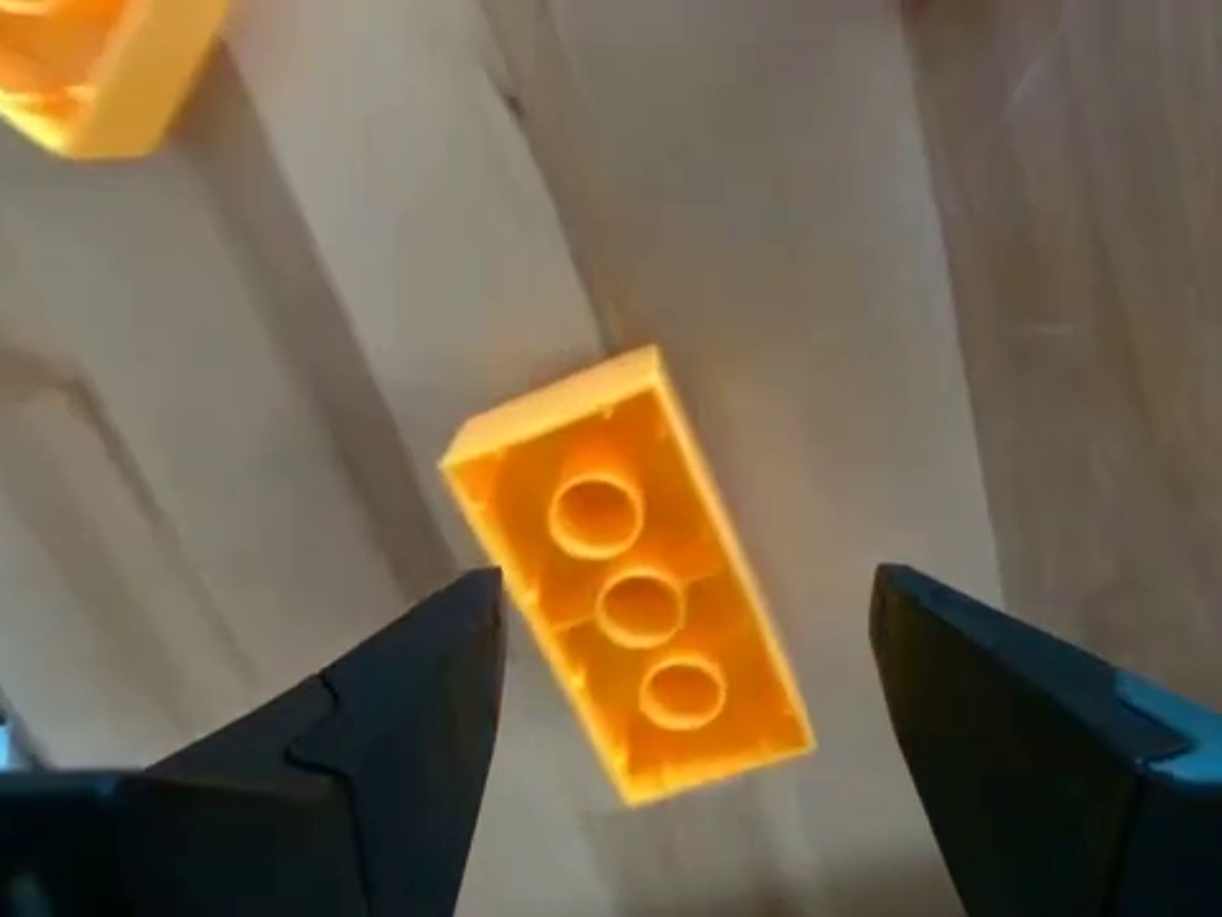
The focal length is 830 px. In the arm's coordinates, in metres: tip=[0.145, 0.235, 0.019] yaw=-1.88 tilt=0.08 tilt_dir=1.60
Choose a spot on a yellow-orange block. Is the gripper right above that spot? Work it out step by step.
Yellow-orange block: pixel (630, 574)
Going straight down, the gripper lands at: (697, 563)
Error right in the picture ≈ -0.009 m
Error up in the picture ≈ 0.000 m
Picture right, in the arm's axes = (cos(yaw), sin(yaw)) = (cos(-1.88), sin(-1.88)) = (-0.304, -0.953)
Picture up, in the arm's axes = (-sin(yaw), cos(yaw)) = (0.953, -0.304)
Move = error right · picture right + error up · picture up = -0.009 · (-0.304, -0.953) + 0.000 · (0.953, -0.304) = (0.003, 0.009) m
Target = tip + move = (0.145, 0.235) + (0.003, 0.009) = (0.148, 0.244) m
Length of the move = √(0.003² + 0.009²) = 0.009 m
Lined up (within 0.02 m)? 0.009 < 0.02, so yes
